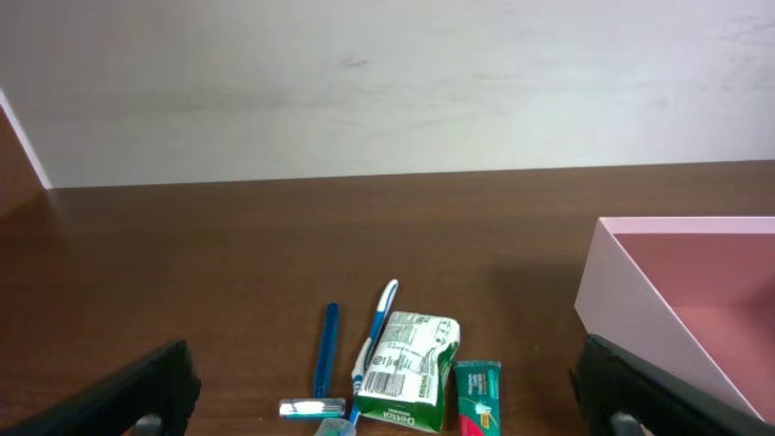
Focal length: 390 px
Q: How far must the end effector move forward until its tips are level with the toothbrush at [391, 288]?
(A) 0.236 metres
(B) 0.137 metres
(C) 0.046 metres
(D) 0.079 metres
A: A
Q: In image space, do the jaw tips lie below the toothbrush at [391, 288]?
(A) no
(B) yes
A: B
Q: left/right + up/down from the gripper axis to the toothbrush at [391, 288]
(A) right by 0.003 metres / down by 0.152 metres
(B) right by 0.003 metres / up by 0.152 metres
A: A
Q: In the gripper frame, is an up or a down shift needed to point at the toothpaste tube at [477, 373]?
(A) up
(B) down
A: B
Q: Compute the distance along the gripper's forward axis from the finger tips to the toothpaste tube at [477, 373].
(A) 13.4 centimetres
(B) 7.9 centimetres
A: A
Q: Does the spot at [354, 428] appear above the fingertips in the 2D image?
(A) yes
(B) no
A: B
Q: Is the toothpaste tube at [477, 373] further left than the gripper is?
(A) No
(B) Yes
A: A
